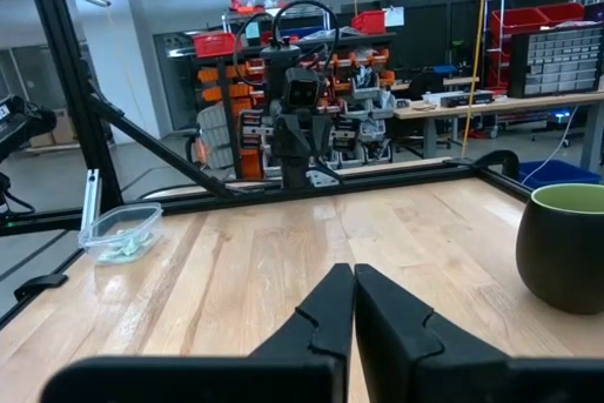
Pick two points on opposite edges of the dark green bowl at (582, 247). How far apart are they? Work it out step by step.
True size ≈ 12.2 cm
Edges: (582, 185), (582, 313)
Size in pixels = 313 - 185 = 128 px
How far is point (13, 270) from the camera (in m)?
2.311
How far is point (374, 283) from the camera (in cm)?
8.8
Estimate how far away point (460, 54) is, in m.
3.559
